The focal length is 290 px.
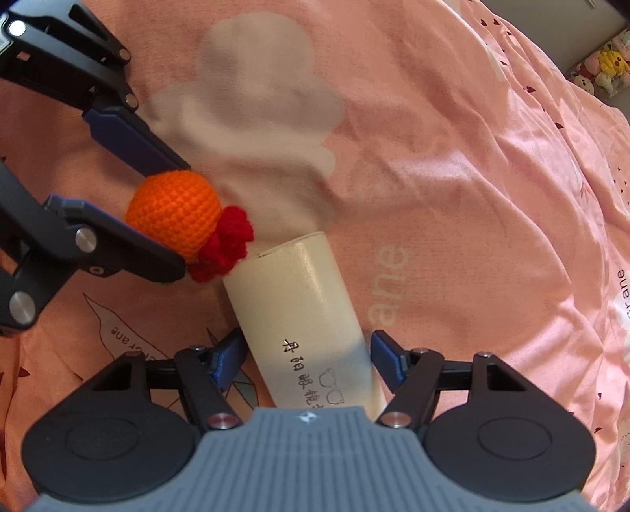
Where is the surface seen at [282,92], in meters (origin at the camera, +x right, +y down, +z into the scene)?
(-0.013, -0.083, 0.125)

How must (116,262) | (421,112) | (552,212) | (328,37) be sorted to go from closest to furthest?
(116,262) < (328,37) < (421,112) < (552,212)

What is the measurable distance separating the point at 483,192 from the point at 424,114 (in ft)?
0.194

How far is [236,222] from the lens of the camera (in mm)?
118

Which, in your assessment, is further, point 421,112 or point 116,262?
point 421,112

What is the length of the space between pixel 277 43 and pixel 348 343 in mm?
152

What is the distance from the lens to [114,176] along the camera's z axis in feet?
0.422

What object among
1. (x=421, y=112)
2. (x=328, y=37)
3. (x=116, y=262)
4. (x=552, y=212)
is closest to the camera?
(x=116, y=262)

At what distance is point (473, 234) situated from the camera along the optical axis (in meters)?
0.158

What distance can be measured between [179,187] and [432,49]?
0.173 metres

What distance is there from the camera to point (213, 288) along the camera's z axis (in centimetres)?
15.7

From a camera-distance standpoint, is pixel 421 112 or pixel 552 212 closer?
pixel 421 112

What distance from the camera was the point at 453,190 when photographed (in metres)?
0.149

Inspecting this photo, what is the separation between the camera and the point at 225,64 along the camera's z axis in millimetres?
112

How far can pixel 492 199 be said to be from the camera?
152 mm

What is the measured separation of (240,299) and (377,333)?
0.225ft

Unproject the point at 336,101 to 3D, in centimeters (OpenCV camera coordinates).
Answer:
(1.3, -8.2, 13.2)

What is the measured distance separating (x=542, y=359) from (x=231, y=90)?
0.940 feet

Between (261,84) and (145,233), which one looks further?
(261,84)

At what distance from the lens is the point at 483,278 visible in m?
0.165

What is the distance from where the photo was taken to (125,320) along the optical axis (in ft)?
0.487

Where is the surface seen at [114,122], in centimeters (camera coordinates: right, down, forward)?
(-7.5, -5.5, 8.5)

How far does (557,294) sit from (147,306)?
0.307m
